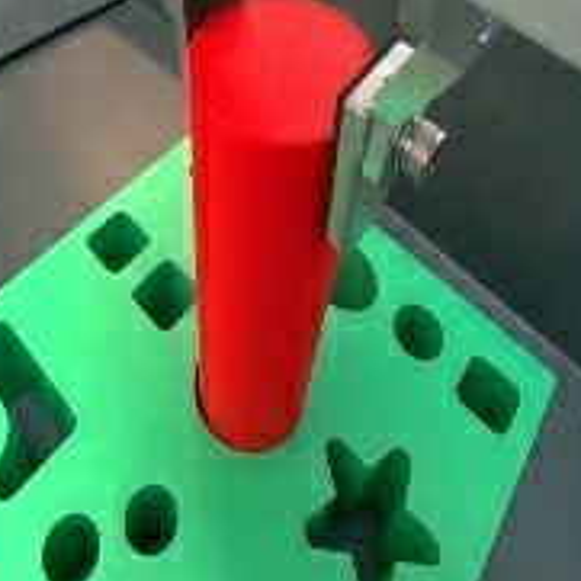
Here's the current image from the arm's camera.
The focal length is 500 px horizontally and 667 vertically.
Input: If I'm looking through this camera, how far away is the spot at pixel column 325, row 120? Give it in millimeters. A rough figure will do.
Output: 120
Input: what is distance of the spot at pixel column 17, row 210 to the camera
Give it in millimeters. A rough figure will do.
Output: 326
Input: Tell me the distance from the viewpoint to the spot at pixel column 467, row 495. Give it in millimeters. A rough figure will do.
Output: 226
Input: How far would I have to move to get from the spot at pixel column 467, row 495 to the spot at pixel column 454, row 242 in a straight line? Give it in millimeters. A rough figure will do.
Output: 162
